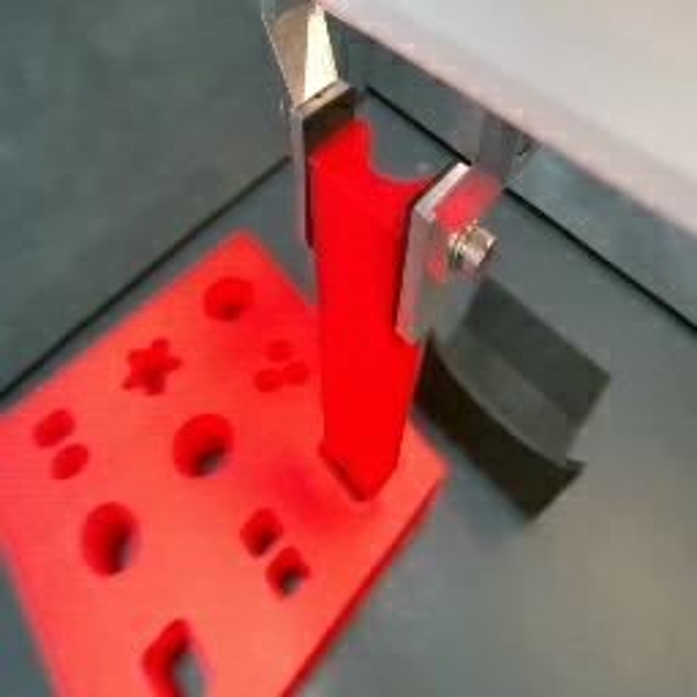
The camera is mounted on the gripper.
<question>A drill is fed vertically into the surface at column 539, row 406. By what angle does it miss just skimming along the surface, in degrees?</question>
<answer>~90°</answer>
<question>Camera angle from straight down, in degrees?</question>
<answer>~35°</answer>
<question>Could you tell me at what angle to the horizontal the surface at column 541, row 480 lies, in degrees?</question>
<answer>~89°</answer>
